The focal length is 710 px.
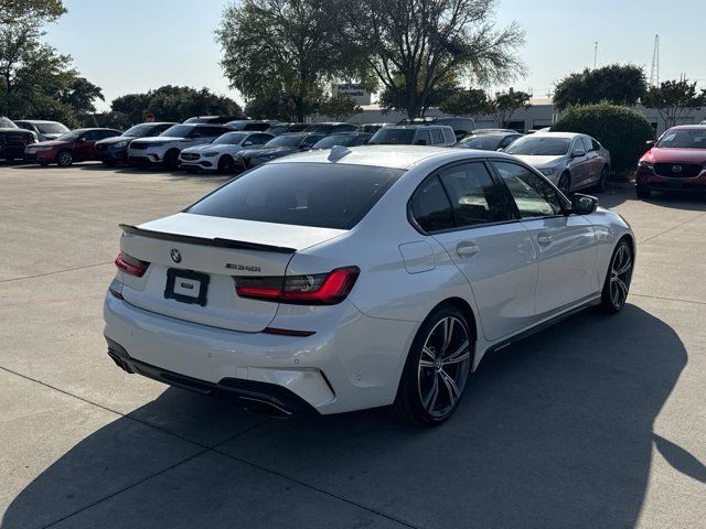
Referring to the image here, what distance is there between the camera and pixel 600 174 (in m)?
17.4

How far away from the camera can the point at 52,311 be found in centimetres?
646

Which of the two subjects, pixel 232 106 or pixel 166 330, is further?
pixel 232 106

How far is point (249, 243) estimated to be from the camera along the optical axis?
360cm

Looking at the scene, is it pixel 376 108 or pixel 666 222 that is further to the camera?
pixel 376 108

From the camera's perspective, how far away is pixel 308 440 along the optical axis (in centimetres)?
403

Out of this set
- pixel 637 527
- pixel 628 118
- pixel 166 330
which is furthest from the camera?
pixel 628 118

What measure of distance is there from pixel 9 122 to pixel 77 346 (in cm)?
2758

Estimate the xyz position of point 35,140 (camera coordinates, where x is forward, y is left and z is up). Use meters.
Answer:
(28.08, 12.55, 4.91)

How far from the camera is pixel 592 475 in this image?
3590mm

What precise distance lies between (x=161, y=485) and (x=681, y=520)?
2438mm

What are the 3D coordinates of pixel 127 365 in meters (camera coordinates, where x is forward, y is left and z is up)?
(3.99, 1.27, -0.57)

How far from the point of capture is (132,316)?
3910mm

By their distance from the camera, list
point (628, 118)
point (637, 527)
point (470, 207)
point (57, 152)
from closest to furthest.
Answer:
1. point (637, 527)
2. point (470, 207)
3. point (628, 118)
4. point (57, 152)

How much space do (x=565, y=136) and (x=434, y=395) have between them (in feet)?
43.7

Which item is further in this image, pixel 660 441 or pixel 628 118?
pixel 628 118

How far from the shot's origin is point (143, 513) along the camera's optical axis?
324 centimetres

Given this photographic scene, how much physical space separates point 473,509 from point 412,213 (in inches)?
65.8

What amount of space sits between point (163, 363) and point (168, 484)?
62 centimetres

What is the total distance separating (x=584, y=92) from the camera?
57.8 meters

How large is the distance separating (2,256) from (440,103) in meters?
47.2

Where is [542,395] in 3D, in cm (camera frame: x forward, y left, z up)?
(465, -124, -86)

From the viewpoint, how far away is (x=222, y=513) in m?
3.24
